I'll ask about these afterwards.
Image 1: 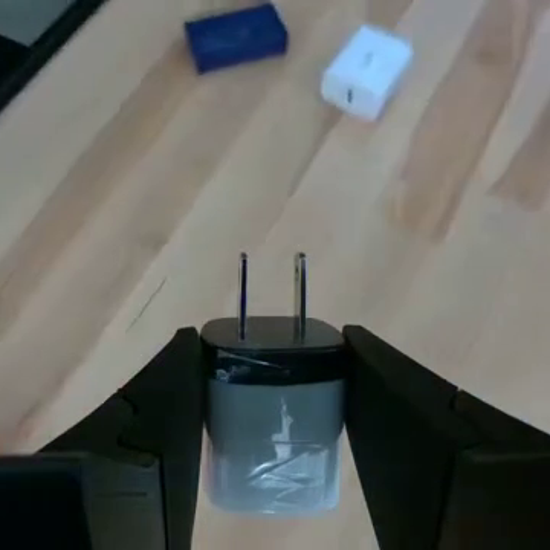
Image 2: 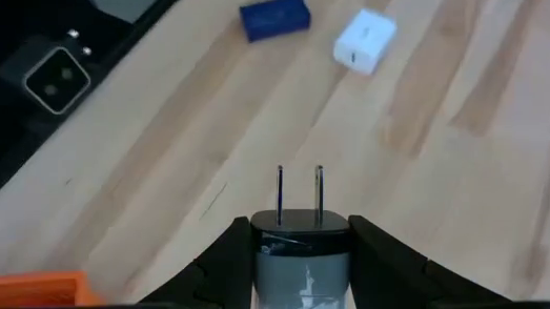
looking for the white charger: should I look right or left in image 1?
Right

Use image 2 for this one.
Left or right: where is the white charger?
Right

